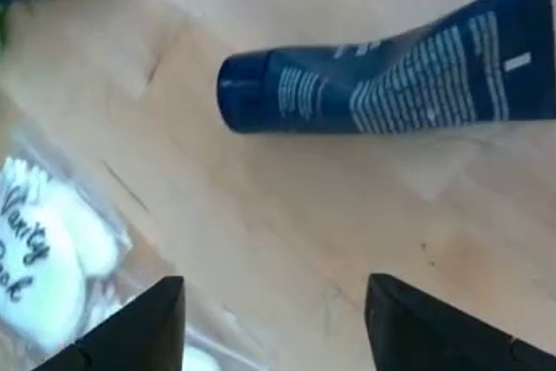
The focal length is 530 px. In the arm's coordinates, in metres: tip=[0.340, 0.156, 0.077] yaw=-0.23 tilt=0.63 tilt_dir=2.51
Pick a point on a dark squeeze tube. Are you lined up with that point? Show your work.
Dark squeeze tube: pixel (402, 58)
Spot straight below the gripper: (406, 247)
Offset right in the image ≈ 0.004 m
Offset up in the image ≈ 0.057 m
Image right, in the arm's axes = (cos(yaw), sin(yaw)) = (cos(-0.23), sin(-0.23)) = (0.974, -0.228)
Image up, in the arm's axes = (-sin(yaw), cos(yaw)) = (0.228, 0.974)
Move = offset right × image right + offset up × image up = 0.004 × (0.974, -0.228) + 0.057 × (0.228, 0.974) = (0.017, 0.055) m
New position = tip + move = (0.340, 0.156) + (0.017, 0.055) = (0.357, 0.211) m
Length of the move = √(0.017² + 0.055²) = 0.058 m
Lined up (within 0.02 m)? 0.058 ≥ 0.02, so no
